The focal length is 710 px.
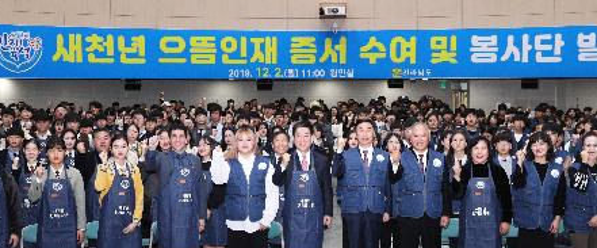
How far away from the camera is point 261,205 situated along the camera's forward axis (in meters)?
6.98

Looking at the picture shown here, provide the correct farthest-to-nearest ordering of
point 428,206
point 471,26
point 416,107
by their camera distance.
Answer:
1. point 471,26
2. point 416,107
3. point 428,206

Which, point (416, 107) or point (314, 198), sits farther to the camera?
point (416, 107)

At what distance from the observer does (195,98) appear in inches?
814

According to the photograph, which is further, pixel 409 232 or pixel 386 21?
pixel 386 21

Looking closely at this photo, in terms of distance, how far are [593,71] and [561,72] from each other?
785mm

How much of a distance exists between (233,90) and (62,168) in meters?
13.7

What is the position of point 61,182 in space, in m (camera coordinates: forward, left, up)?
(7.02, 2.33, -0.57)

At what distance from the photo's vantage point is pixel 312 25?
19.4 meters

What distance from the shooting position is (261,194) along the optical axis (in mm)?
6981

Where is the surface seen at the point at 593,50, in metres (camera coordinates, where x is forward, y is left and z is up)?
(17.74, -7.48, 1.85)

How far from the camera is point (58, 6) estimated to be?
17.9 meters

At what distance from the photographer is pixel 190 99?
814 inches

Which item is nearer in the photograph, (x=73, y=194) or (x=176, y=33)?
(x=73, y=194)

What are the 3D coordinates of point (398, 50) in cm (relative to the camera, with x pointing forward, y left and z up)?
(1924, -274, 200)

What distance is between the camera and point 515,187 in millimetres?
7145

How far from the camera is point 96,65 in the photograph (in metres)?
18.3

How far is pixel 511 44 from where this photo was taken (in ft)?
60.9

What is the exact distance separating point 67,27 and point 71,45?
1.47ft

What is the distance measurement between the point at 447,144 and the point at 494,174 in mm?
2006

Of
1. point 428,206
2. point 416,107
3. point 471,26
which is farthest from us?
point 471,26

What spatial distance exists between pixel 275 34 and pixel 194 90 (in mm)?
3101

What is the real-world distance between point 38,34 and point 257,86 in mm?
6286
